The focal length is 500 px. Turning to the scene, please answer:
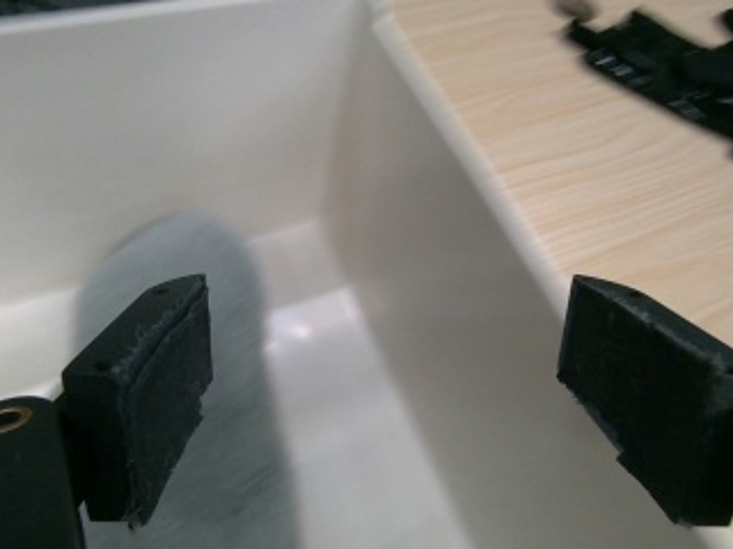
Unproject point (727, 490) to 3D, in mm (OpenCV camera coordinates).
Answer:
(50, 30, 71)

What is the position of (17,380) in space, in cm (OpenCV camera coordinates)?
(-16.7, 5.1, 22.8)

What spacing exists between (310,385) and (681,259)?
10.52 inches

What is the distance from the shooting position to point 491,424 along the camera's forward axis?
0.209 meters

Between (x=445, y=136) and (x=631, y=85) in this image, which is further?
(x=631, y=85)

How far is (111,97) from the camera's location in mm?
173

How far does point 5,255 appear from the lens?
21.5 centimetres

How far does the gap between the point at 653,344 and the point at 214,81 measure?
17.2cm

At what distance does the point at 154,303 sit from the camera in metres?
0.084

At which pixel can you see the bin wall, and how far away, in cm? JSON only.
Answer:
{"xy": [408, 298], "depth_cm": 23.8}

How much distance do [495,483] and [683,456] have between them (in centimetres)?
15.8

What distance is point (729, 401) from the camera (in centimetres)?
6.7

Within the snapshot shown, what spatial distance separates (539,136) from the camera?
37.7 centimetres

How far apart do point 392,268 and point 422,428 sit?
8.4 centimetres

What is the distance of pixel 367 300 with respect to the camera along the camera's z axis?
0.272 m

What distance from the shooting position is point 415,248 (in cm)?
22.1

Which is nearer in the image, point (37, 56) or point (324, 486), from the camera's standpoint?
point (37, 56)

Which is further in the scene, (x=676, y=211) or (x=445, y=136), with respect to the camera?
(x=676, y=211)
